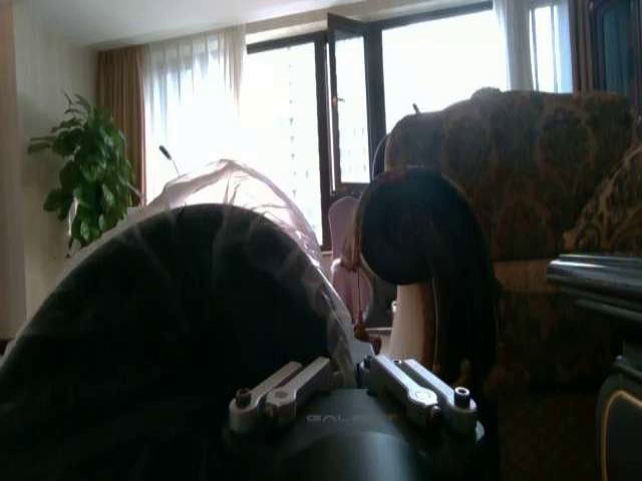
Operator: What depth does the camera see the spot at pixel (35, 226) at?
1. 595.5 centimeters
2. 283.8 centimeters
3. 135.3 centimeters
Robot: 2
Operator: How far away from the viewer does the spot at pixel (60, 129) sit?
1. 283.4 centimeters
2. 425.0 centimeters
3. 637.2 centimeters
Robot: 1
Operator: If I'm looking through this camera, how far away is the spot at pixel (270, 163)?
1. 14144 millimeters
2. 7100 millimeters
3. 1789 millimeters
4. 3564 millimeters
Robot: 4
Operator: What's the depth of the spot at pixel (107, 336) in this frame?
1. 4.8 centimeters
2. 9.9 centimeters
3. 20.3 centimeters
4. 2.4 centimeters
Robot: 3
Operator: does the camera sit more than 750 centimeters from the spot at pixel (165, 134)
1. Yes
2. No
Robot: 2
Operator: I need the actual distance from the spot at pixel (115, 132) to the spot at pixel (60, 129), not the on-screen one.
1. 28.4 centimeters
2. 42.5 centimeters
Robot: 2
